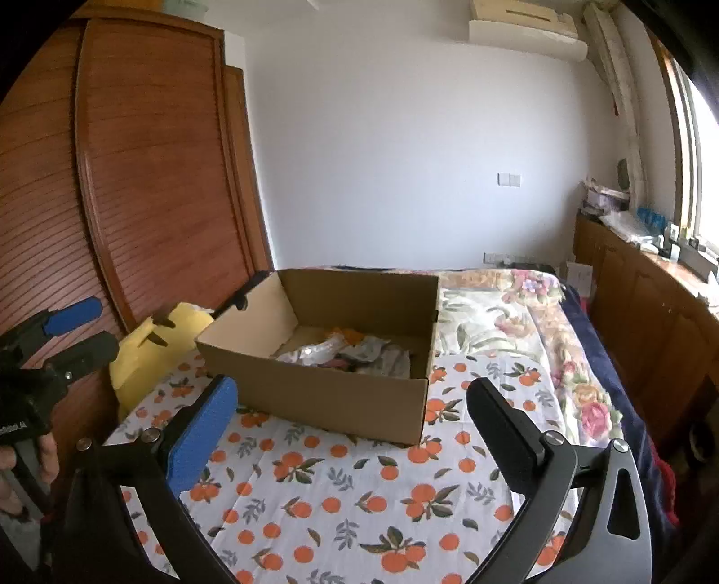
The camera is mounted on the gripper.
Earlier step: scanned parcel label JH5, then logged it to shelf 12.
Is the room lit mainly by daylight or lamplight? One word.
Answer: Daylight
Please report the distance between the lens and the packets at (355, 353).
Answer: 438 millimeters
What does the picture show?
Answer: An open cardboard box with some plastic-wrapped items sits on a bed covered with a fruit-print cloth, with gripper jaws in the foreground and wooden cupboards on both sides.
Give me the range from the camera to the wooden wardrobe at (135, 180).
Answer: 629 millimeters
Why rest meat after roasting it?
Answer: Resting lets the juices settle back through the meat, so it stays moist when cut.
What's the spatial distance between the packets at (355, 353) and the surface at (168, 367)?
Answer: 526 millimeters
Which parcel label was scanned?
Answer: Label JH5
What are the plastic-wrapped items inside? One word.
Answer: Box
